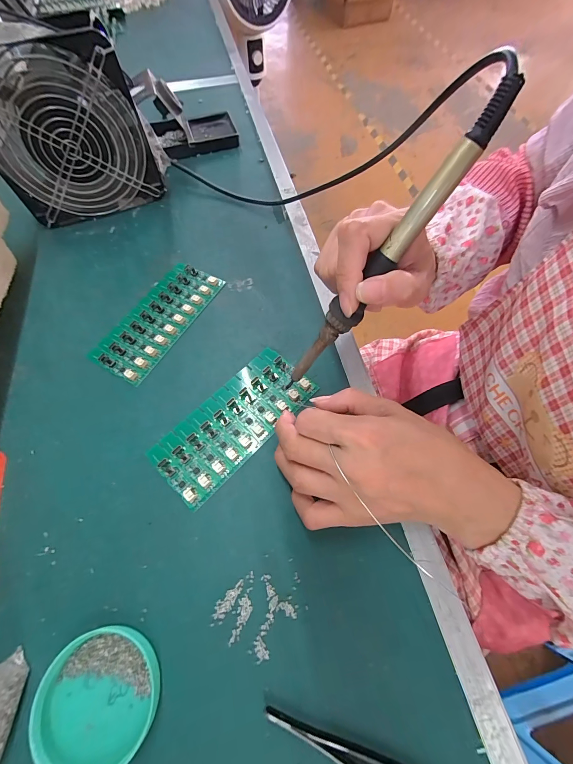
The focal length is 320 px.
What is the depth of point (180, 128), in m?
0.39
